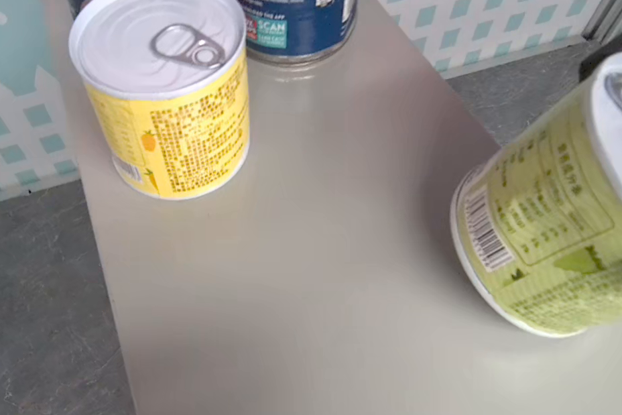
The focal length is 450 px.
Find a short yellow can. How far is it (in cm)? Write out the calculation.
Position in the image: (159, 35)
Edge pixels: (87, 91), (246, 82)
Apparent size = sqrt((246 - 87)**2 + (91 - 82)**2) = 159 px
Real size ~ 6.7 cm
Depth = focal length * real size / apparent size = 450 * 6.7 / 159 = 19.0 cm
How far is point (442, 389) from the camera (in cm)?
17.7
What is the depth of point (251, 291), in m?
0.20
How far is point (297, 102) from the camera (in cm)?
25.6
